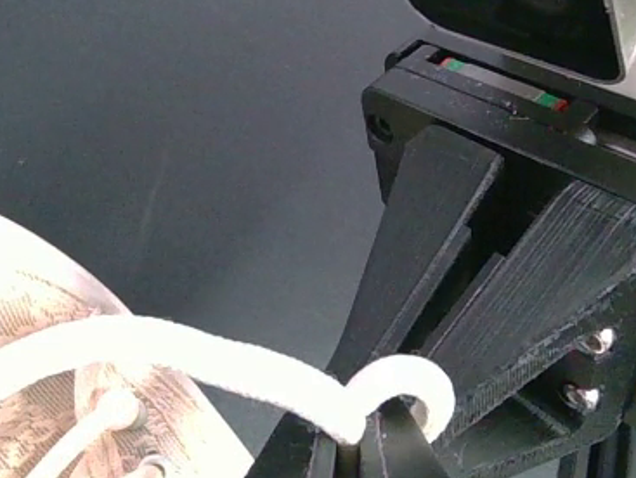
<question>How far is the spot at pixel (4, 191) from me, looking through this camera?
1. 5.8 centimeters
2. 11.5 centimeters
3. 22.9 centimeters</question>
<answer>3</answer>
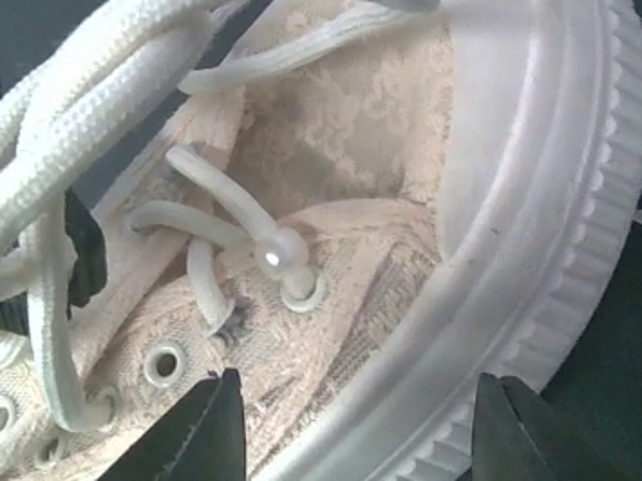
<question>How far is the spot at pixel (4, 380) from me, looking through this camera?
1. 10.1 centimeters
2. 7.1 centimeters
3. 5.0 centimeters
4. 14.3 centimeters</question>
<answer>4</answer>
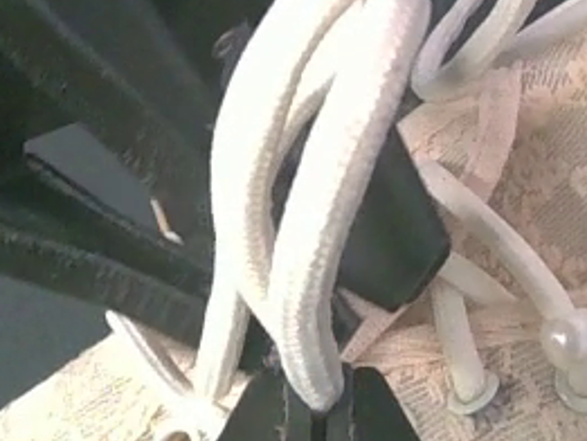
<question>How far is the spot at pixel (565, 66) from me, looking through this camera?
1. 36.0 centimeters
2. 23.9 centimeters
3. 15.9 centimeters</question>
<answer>3</answer>
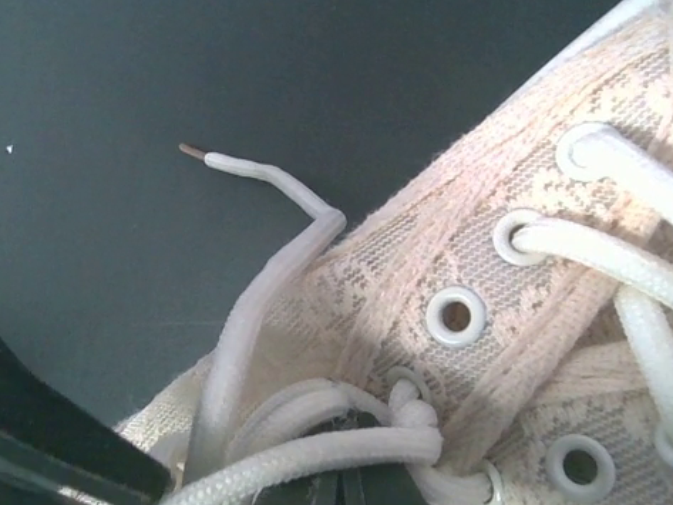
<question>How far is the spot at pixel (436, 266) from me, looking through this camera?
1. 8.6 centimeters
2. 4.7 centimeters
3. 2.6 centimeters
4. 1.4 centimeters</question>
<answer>1</answer>
